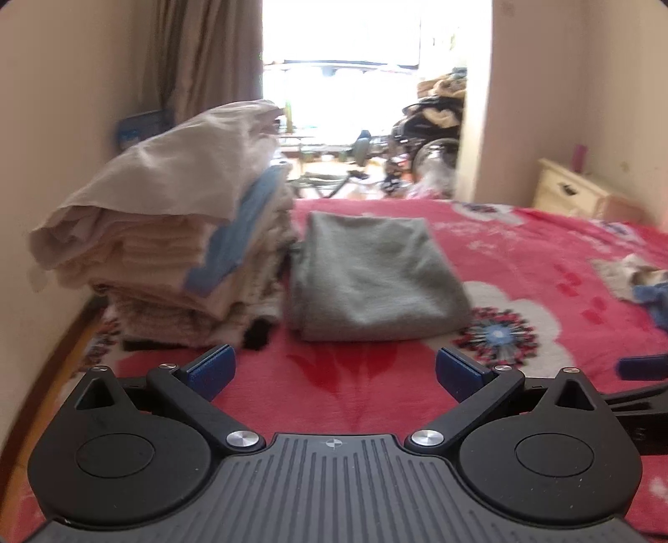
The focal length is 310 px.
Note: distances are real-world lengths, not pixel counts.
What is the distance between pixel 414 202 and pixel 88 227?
70.0cm

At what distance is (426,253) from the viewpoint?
445 millimetres

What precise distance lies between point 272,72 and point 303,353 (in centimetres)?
311.5

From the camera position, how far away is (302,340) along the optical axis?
37.2 cm

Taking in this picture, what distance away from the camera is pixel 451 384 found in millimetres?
119

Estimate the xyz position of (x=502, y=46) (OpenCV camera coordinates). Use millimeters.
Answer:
(914, -1255, 1186)

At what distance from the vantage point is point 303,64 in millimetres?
2567

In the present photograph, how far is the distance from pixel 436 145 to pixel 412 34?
65.98 inches

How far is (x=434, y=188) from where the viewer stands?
182.2cm

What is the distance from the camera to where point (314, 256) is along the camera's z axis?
0.409 m

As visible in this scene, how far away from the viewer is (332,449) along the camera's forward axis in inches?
2.34

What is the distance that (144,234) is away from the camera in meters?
0.221

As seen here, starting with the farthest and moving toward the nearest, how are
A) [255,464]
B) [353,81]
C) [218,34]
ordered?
[353,81] > [218,34] > [255,464]

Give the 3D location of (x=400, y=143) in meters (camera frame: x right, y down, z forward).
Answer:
(0.454, -0.925, 2.030)

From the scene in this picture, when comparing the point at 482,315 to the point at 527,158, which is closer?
the point at 482,315

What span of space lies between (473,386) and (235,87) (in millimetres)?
1569

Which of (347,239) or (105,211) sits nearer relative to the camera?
(105,211)

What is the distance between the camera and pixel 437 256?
0.431m

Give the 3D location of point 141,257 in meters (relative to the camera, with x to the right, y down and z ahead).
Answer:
(-0.165, -0.016, 0.230)

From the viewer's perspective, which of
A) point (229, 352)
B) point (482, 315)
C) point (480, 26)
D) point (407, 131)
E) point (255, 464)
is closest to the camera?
point (255, 464)

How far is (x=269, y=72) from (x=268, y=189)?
2.952 meters

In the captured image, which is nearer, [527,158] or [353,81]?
[527,158]

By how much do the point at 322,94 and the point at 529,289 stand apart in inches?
116.95
